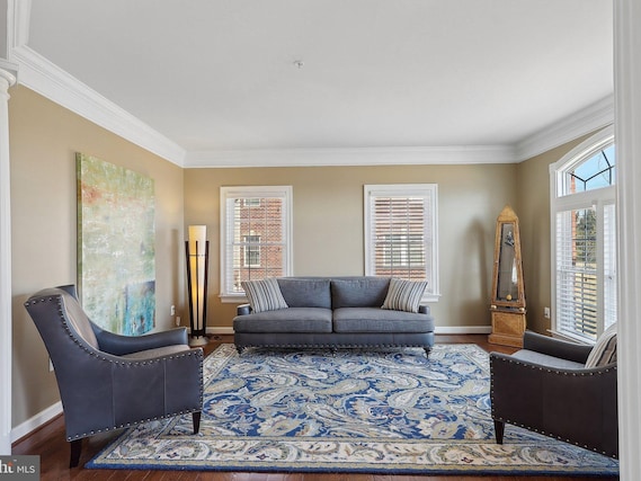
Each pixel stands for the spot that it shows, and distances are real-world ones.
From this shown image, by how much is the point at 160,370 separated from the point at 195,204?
3.43 m

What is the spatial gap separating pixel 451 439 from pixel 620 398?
1.82 m

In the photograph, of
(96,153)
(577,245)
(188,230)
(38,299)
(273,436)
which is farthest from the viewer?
(188,230)

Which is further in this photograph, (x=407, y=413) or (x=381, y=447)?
(x=407, y=413)

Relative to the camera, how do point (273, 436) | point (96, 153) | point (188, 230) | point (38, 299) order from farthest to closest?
point (188, 230) > point (96, 153) > point (273, 436) > point (38, 299)

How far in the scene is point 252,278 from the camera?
534cm

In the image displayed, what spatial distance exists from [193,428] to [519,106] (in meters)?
4.10

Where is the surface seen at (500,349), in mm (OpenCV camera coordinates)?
(2218, 1344, 4380)

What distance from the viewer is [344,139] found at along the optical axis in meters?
4.68

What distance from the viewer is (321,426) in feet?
8.38

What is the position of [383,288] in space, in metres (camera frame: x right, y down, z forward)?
(0.83, 0.64, 4.70)

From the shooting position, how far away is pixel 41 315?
6.74 feet

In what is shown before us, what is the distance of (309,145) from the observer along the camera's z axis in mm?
5005

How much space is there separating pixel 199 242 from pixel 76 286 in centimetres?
201

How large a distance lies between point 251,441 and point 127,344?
123 cm

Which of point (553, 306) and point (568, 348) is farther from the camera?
point (553, 306)

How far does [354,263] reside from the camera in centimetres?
525

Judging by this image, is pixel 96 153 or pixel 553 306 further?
pixel 553 306

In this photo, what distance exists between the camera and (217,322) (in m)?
5.33

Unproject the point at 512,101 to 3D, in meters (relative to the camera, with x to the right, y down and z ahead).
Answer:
(1.87, -1.35, 3.47)

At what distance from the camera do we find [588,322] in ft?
12.4

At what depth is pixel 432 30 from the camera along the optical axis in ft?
7.41

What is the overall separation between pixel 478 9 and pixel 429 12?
272 millimetres
